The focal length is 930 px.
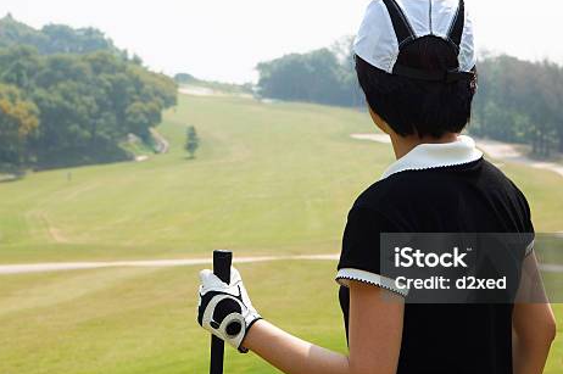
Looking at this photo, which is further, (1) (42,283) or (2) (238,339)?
(1) (42,283)

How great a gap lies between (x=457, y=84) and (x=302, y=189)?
76.2 m

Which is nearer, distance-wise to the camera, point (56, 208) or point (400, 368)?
point (400, 368)

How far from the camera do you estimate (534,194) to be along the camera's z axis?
6995cm

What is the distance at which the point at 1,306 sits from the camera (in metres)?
32.7

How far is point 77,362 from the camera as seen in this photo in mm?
23004

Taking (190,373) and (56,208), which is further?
(56,208)

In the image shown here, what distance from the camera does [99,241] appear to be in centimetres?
5968

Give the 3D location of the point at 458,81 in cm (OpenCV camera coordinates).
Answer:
(44, -26, 231)

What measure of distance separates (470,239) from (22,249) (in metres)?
48.7

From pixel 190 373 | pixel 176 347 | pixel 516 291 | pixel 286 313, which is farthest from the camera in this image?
pixel 286 313

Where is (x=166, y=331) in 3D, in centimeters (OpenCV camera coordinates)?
(-330, 416, 2690)

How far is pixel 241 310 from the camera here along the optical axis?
2.54m

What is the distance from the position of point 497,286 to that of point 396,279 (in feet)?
1.40

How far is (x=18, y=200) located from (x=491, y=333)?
7526 cm

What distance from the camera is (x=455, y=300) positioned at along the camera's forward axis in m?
2.32

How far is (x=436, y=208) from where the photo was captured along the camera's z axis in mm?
2227

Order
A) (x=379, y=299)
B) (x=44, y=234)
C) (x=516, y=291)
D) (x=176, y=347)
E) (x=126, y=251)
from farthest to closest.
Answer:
(x=44, y=234), (x=126, y=251), (x=176, y=347), (x=516, y=291), (x=379, y=299)

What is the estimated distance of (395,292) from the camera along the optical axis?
216 cm

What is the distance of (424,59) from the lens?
89.8 inches

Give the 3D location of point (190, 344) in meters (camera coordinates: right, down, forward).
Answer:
(-2.32, 4.01, 23.91)

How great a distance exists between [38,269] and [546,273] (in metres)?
21.8

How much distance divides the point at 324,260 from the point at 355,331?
4076cm
